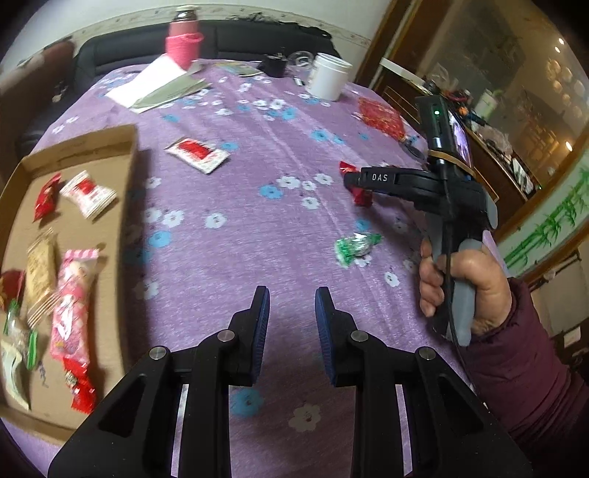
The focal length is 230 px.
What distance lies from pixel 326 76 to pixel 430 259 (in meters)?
0.445

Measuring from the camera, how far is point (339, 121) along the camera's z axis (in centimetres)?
39.3

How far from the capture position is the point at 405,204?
303 millimetres

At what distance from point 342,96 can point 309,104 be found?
165mm

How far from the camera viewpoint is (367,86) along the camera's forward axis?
1.385 metres

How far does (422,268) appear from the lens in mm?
180

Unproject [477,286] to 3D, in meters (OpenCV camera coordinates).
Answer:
(0.147, 0.037, 0.132)

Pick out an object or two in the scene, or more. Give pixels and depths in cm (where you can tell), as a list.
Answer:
- green-wrapped candy (355, 248): 21.5 cm
- shallow brown cardboard tray (81, 147)

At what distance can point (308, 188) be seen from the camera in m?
0.259

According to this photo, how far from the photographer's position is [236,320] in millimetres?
90

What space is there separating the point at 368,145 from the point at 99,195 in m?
0.410

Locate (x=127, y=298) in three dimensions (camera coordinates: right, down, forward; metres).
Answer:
(-0.127, 0.045, 0.137)

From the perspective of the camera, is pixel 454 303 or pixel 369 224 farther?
pixel 369 224

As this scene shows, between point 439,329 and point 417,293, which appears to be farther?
point 417,293

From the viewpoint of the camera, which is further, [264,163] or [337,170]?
[337,170]

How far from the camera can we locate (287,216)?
22.8cm

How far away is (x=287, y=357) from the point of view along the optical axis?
0.152m

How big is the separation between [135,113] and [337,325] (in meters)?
0.404
